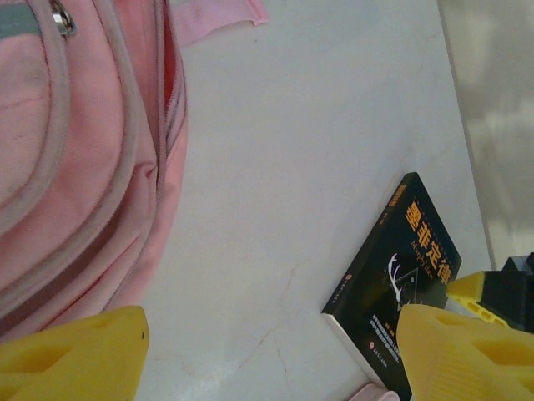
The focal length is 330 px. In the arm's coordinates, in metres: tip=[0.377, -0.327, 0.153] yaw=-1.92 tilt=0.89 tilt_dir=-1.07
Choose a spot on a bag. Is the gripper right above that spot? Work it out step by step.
Bag: at (77, 212)
Going straight down, the gripper lands at: (138, 291)
Gap right in the picture ~ -0.037 m
Gap up in the picture ~ 0.042 m
Picture right, in the arm's axes = (cos(yaw), sin(yaw)) = (cos(-1.92), sin(-1.92)) = (-0.342, -0.940)
Picture up, in the arm's axes = (-sin(yaw), cos(yaw)) = (0.940, -0.342)
Move = gap right * picture right + gap up * picture up = -0.037 * (-0.342, -0.940) + 0.042 * (0.940, -0.342) = (0.052, 0.020) m
Goal = tip + move = (0.377, -0.327) + (0.052, 0.020) = (0.429, -0.307) m
Distance to move = sqrt(0.052**2 + 0.020**2) = 0.056 m
Lined up (within 0.02 m)? 0.056 >= 0.02, so no
